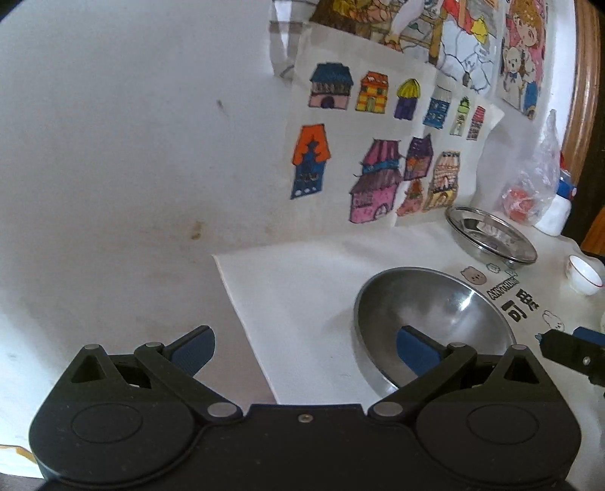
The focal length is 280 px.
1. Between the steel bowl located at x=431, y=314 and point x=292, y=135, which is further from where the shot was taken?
Point x=292, y=135 is farther.
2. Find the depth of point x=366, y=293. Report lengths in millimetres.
That's 183 mm.
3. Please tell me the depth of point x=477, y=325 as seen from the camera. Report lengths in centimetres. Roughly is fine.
Maybe 18 cm.
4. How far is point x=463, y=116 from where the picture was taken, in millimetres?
It's about 332 mm away.
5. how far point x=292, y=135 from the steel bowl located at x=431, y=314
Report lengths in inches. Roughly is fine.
Just about 8 in.
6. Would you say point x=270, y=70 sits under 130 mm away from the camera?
No.
